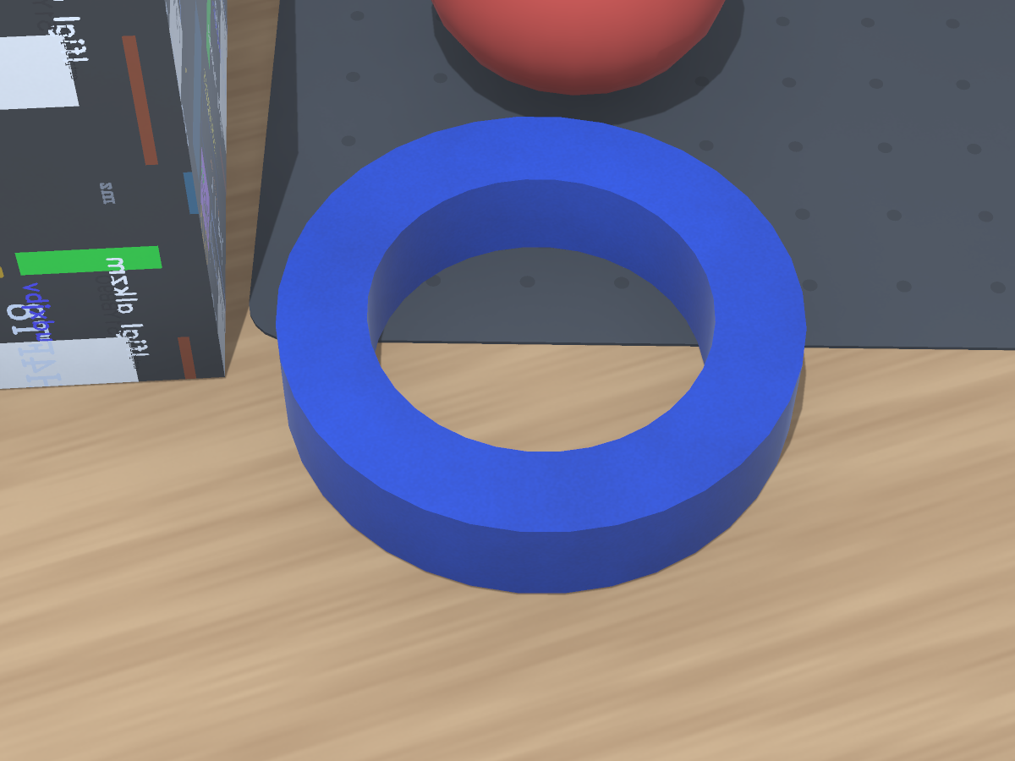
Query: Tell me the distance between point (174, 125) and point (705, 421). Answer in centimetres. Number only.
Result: 12.5
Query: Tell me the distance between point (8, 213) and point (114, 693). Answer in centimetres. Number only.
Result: 10.0
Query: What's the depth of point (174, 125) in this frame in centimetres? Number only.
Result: 41.1
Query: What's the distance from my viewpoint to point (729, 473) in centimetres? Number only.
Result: 43.4
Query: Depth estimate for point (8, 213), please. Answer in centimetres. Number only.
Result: 42.8
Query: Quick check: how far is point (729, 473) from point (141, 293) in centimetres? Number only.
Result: 13.1
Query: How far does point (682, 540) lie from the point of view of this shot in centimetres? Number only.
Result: 44.3
